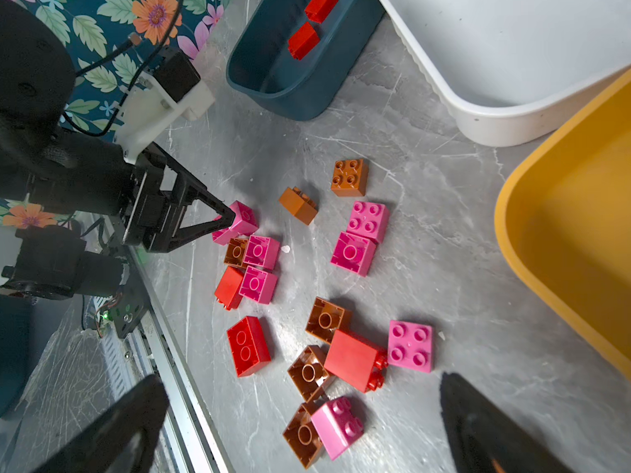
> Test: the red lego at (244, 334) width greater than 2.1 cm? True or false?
True.
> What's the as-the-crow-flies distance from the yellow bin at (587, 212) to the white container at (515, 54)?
Around 14.9 cm.
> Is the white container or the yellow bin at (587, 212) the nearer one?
The yellow bin.
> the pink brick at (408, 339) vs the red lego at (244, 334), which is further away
The red lego.
